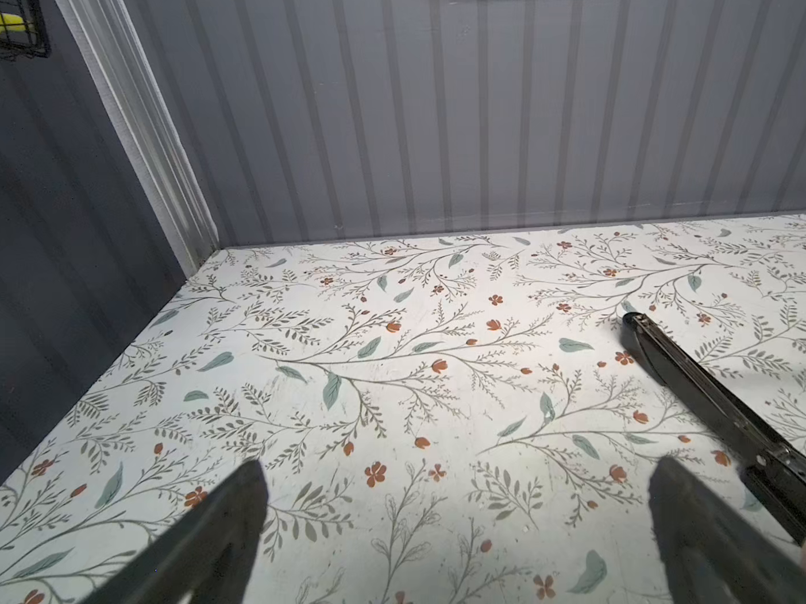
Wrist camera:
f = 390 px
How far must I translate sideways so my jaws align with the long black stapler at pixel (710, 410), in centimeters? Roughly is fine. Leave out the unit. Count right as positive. 19
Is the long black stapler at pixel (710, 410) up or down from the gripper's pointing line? down
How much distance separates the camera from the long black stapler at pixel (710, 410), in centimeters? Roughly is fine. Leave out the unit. 29
